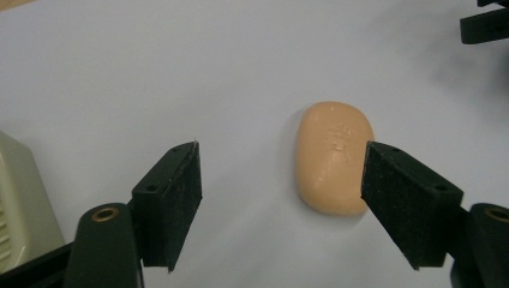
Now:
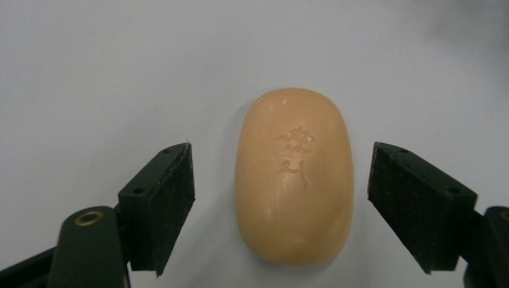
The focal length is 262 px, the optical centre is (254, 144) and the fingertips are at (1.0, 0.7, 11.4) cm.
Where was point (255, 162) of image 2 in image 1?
[312, 143]
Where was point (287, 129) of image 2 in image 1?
[334, 125]
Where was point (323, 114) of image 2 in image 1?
[358, 119]
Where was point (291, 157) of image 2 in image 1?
[337, 142]
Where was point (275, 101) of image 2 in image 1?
[325, 107]
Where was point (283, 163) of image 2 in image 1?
[332, 145]
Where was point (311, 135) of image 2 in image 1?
[350, 130]
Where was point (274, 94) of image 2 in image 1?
[323, 103]
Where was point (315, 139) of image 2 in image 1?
[353, 133]
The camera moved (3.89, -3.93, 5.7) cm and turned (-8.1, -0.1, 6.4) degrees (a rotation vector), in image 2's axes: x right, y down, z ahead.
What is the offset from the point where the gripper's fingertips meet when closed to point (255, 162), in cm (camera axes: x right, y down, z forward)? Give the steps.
Match in image 1: (312, 143)
Lens distortion: small
Without the rotation = (312, 143) rotated by (8.1, 0.1, -6.4) degrees = (311, 99)
Disparity in y = 99 - 162 = -63 px
Pixels from centre = 99 - 144 = -45 px
Depth = (focal length × move down - pixels from centre × move ahead) / disparity = (262 × (-3.93) - (-45) × 5.7) / (-63) = (-1029.66 - (-256.5)) / (-63) = -773.16 / (-63) = 12.3 cm
Right of the camera = (x - centre x) × depth / focal length = (255 - 254) × 12.3 / 262 = 0.0 cm
Down from the camera = (y - centre y) × depth / focal length = (162 - 144) × 12.3 / 262 = 0.8 cm
From the fingertips = (right, down, depth) - fingertips = (0.0, 0.8, 12.3) - (1.0, 0.7, 11.4) = (-1.0, 0.1, 0.9) cm
Between the fingers? maybe
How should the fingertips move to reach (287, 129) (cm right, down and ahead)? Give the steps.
Match in image 1: (334, 125)
Lens distortion: small
Without the rotation = (334, 125) rotated by (8.1, 0.1, -6.4) degrees = (332, 78)
Disparity in y = 78 - 129 = -51 px
Pixels from centre = 78 - 144 = -66 px
Depth = (focal length × move down - pixels from centre × move ahead) / disparity = (262 × (-3.93) - (-66) × 5.7) / (-51) = (-1029.66 - (-376.2)) / (-51) = -653.46 / (-51) = 12.8 cm
Right of the camera = (x - centre x) × depth / focal length = (287 - 254) × 12.8 / 262 = 1.6 cm
Down from the camera = (y - centre y) × depth / focal length = (129 - 144) × 12.8 / 262 = -0.7 cm
From the fingertips = (right, down, depth) - fingertips = (1.6, -0.7, 12.8) - (1.0, 0.7, 11.4) = (0.6, -1.4, 1.4) cm
Between the fingers? no
